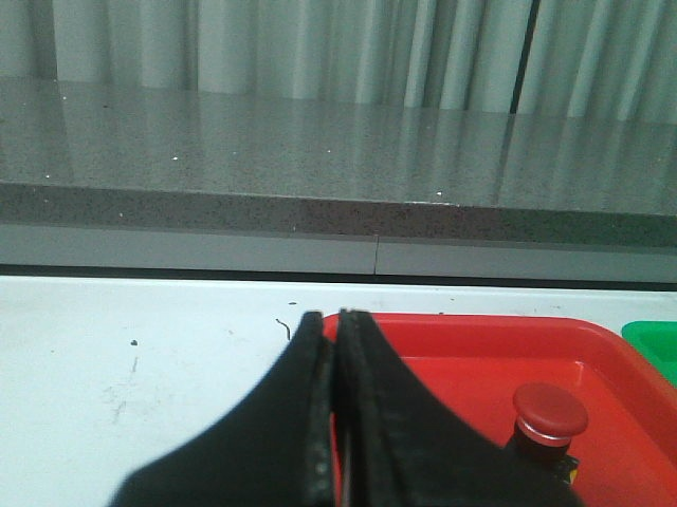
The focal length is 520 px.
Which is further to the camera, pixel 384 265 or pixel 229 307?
pixel 384 265

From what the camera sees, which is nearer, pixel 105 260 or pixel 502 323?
pixel 502 323

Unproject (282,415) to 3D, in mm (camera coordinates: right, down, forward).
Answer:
(-8, 27, 75)

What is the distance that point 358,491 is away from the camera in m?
0.075

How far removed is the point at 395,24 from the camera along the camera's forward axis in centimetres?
94.8

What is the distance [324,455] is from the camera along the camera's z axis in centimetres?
6.9

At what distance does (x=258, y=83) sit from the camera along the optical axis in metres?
0.984

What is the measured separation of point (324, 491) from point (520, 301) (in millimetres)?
524

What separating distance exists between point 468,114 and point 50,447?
863mm

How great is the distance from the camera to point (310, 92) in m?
0.977

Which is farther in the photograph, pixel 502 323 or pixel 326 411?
pixel 502 323

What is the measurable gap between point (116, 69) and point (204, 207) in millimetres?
610

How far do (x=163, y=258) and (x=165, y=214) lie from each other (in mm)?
52

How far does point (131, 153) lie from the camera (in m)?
0.595

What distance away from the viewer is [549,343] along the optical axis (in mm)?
445

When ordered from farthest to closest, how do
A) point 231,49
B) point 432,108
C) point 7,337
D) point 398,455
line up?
point 432,108 > point 231,49 > point 7,337 > point 398,455

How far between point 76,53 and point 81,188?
0.563 meters

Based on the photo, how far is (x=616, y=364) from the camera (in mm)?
416

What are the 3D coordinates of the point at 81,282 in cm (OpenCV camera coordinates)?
(-25.4, 5.2, 51.6)

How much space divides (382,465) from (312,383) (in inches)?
0.86

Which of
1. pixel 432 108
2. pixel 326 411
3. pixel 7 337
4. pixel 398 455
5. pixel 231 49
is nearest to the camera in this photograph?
pixel 398 455

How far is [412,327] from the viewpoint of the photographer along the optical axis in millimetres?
433

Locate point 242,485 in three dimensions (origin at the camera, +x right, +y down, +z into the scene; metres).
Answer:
(-0.011, 0.028, 0.057)
